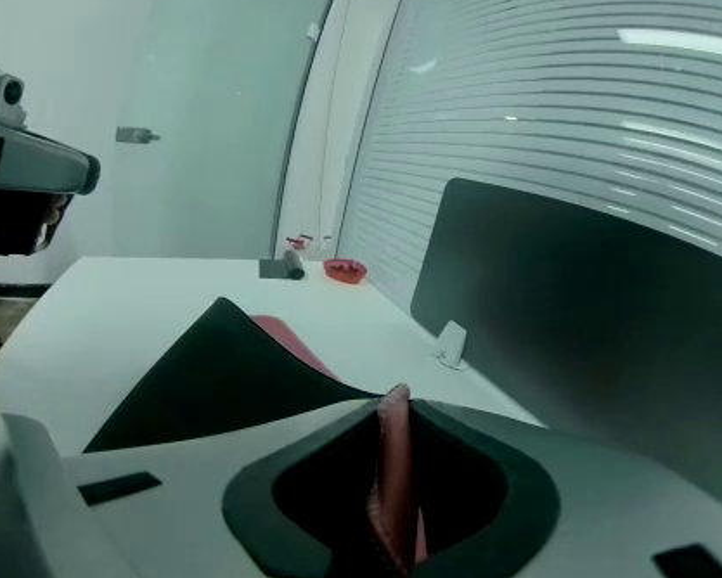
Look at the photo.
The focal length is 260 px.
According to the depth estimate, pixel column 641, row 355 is 0.157 meters from the camera.
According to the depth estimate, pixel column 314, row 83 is 1.328 meters from the camera.
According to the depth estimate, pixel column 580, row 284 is 0.208 meters from the camera.
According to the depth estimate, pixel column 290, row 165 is 1.439 meters from the camera.
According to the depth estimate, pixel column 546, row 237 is 0.238 meters from the camera.
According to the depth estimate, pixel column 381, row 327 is 0.420 meters from the camera.
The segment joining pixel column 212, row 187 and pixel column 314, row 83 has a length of 0.854 meters.
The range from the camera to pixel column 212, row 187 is 1.307 meters.
